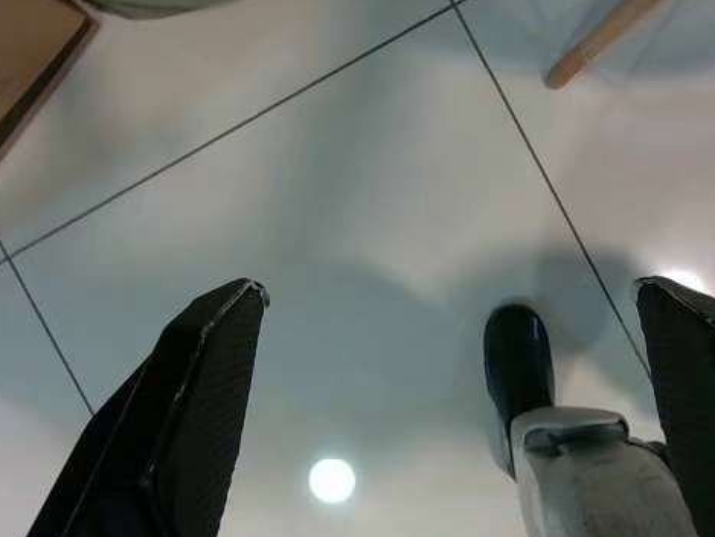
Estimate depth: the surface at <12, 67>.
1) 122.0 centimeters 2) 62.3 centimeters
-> 2) 62.3 centimeters
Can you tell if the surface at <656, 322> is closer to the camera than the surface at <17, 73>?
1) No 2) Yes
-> 2) Yes
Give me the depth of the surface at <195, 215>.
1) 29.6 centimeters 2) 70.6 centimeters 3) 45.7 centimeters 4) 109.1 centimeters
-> 2) 70.6 centimeters
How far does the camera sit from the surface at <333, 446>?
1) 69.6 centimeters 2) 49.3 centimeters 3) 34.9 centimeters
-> 1) 69.6 centimeters
